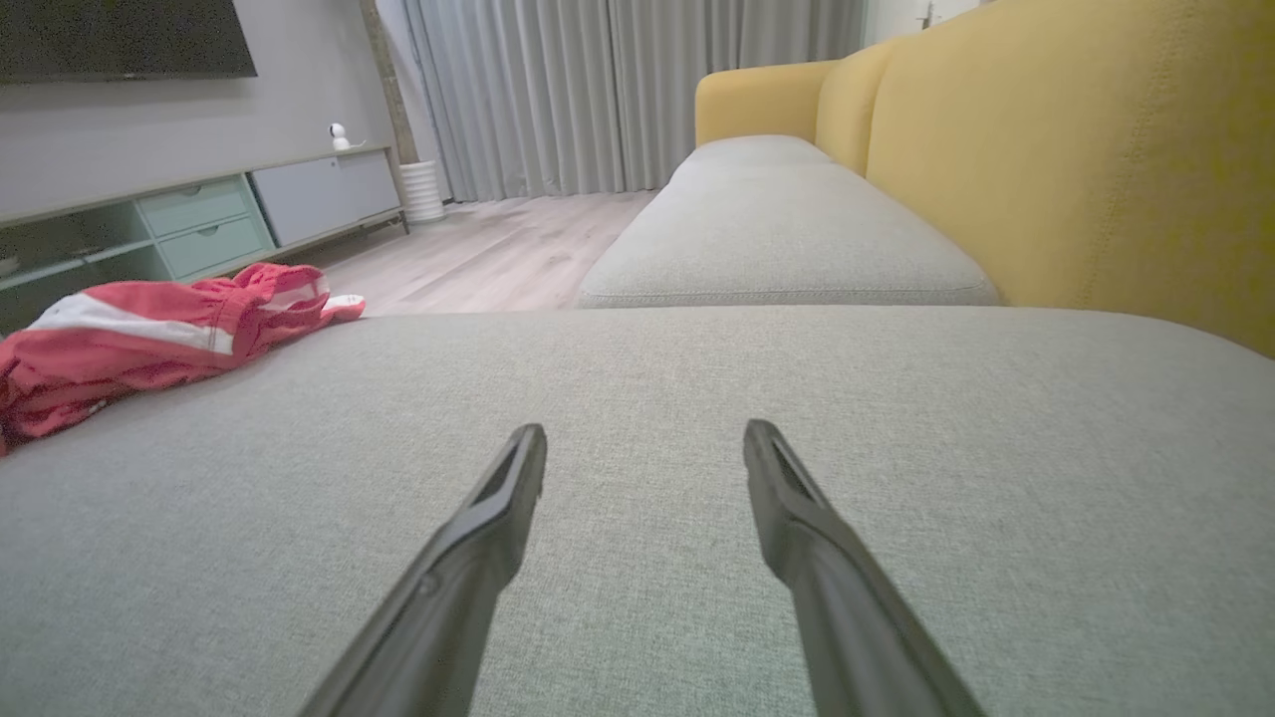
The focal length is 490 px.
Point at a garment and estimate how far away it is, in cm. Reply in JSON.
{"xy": [149, 329], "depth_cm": 37.4}
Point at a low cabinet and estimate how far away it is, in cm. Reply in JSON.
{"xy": [199, 219], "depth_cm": 181.9}
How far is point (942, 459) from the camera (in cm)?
24.3
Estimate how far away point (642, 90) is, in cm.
337.2
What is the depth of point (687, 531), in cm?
22.0
